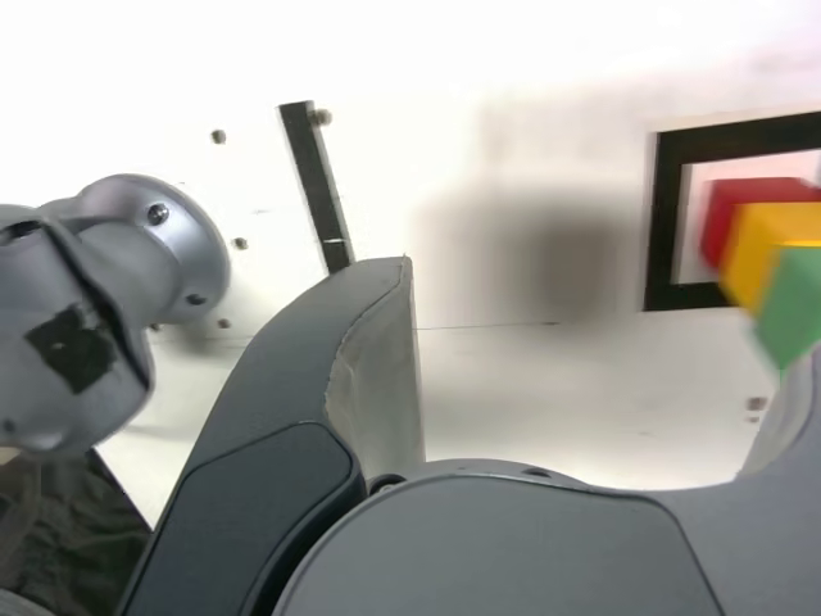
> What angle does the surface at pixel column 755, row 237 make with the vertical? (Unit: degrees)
about 1 deg
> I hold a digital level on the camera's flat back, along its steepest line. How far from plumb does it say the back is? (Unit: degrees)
about 56 deg
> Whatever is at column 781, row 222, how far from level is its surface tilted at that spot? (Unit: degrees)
about 90 deg
